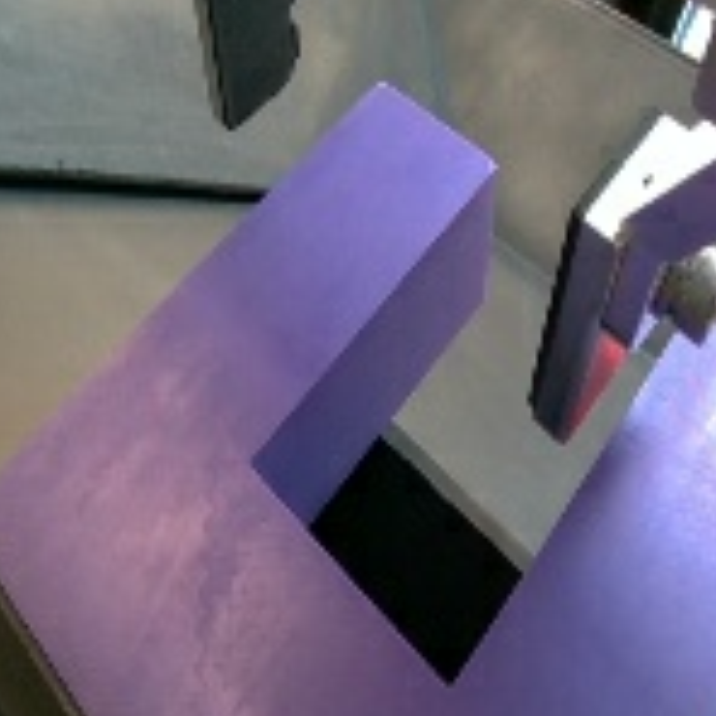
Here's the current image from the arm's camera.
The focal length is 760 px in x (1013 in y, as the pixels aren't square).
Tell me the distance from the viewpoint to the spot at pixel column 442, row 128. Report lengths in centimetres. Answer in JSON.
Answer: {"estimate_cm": 14.7}
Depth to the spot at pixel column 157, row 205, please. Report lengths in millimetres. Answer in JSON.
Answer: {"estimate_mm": 334}
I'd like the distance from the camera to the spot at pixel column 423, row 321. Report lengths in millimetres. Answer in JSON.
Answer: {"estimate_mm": 145}
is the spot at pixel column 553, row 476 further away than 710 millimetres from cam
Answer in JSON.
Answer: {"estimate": false}
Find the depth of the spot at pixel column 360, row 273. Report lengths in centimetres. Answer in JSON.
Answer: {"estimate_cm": 13.2}
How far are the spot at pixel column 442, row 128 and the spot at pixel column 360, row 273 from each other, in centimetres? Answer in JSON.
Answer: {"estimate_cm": 3.2}
